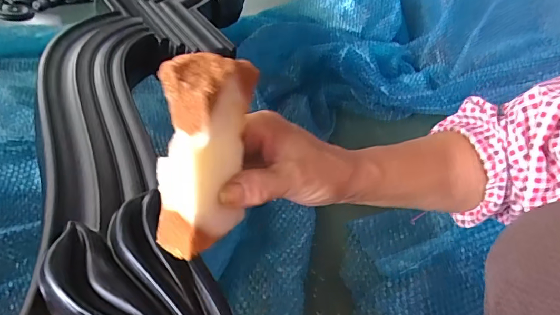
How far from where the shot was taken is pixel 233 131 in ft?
0.741

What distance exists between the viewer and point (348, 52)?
1122mm

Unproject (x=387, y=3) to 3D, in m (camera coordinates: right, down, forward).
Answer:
(0.337, -0.482, 1.308)

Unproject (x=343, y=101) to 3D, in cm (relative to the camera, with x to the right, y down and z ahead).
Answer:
(16.8, -14.6, 108.9)

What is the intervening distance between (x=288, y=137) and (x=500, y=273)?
171 mm

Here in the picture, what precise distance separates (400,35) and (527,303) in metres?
1.205

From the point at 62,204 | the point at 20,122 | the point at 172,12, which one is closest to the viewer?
the point at 62,204

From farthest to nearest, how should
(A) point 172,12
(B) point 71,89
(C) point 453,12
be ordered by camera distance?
(C) point 453,12 → (A) point 172,12 → (B) point 71,89

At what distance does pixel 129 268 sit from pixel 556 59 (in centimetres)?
120.3

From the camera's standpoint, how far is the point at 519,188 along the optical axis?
336 millimetres

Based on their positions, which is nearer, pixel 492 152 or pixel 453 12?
pixel 492 152

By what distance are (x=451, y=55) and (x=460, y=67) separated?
0.084 metres

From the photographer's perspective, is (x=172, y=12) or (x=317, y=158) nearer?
(x=317, y=158)

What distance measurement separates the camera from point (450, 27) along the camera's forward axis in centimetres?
136.0

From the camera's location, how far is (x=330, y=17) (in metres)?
1.321

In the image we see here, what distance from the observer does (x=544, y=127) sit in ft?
0.971

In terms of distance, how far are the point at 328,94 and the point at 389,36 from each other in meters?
0.395

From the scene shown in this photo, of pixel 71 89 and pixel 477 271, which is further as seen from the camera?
pixel 477 271

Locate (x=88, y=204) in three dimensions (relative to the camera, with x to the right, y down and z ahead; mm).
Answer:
(-160, 39, 340)

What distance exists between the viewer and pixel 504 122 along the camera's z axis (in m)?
0.340

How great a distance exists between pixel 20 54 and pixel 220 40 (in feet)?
2.879

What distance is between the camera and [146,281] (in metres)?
0.289

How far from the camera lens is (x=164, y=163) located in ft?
0.721
